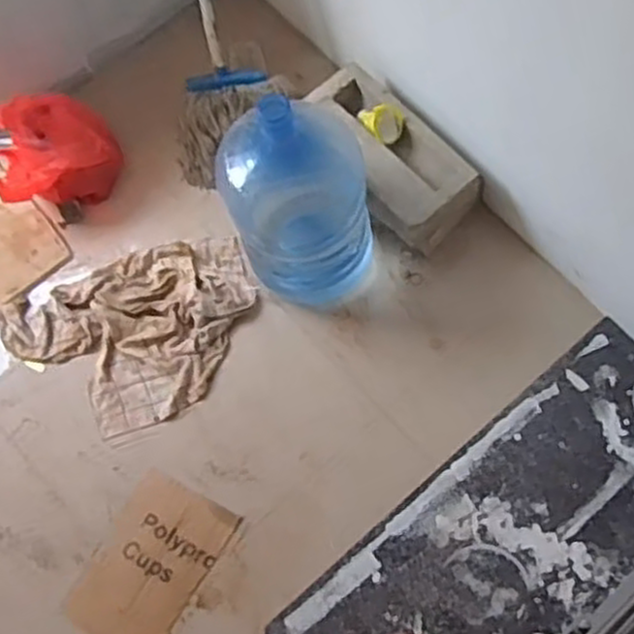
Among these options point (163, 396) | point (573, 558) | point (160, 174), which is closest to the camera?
point (573, 558)

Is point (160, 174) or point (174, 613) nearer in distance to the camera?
point (174, 613)

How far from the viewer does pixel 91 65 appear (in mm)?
1886

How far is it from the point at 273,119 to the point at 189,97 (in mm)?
579

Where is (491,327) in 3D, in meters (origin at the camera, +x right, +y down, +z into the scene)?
(0.364, 0.022, 1.582)

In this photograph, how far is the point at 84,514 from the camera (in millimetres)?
1529

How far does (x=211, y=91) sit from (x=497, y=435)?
3.103 ft

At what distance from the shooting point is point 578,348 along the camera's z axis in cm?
154.0

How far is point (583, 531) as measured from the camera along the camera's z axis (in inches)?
54.80

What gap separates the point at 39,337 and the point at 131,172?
418 millimetres

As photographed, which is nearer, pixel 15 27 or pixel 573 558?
pixel 573 558

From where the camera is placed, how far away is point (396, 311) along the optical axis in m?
1.618

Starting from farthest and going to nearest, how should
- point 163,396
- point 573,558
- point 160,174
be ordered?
point 160,174 > point 163,396 > point 573,558

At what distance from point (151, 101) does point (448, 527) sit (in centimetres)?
115.0

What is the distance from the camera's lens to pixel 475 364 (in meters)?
1.560

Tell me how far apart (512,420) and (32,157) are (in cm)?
109.7

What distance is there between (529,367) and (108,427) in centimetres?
85.8

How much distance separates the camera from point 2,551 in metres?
1.502

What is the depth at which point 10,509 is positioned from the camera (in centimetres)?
154.4

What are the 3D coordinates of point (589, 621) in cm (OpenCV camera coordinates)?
(50.0, 55.9, 130.9)

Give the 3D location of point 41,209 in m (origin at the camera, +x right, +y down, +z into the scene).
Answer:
(-0.571, -0.214, 1.768)

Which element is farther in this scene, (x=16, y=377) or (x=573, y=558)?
(x=16, y=377)

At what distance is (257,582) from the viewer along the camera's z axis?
1437 mm
